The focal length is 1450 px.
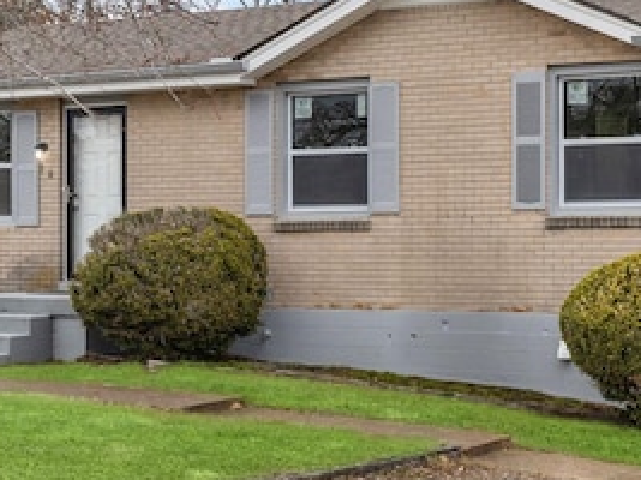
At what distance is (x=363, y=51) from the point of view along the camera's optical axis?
15986 mm

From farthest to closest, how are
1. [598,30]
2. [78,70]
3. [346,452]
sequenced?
[78,70] → [598,30] → [346,452]

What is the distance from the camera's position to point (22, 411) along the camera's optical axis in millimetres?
11830

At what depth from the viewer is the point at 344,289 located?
1613 centimetres

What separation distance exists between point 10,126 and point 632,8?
796 cm

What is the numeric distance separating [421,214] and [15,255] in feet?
18.1

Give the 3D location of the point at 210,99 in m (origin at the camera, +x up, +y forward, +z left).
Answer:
(1.64, 17.01, 1.28)

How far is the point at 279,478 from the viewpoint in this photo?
30.7 feet

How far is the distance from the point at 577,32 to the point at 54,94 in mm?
6251

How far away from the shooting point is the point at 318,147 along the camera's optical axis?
53.9 feet

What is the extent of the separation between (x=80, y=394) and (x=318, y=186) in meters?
4.19

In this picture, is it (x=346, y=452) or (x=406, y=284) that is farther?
(x=406, y=284)

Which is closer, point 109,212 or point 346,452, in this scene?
point 346,452

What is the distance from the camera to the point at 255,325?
52.9ft

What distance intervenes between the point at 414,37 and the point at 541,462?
6.16 metres

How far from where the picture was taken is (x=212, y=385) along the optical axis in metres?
14.0

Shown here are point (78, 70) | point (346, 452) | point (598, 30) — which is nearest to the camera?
point (346, 452)

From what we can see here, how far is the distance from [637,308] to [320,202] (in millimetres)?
4966

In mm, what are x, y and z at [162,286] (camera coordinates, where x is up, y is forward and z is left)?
(-490, 15379, 1657)

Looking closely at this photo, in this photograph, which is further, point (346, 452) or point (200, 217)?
point (200, 217)

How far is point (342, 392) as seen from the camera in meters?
14.0

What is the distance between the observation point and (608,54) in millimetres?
14629

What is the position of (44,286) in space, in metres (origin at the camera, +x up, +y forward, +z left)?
(-0.57, 17.98, 3.36)
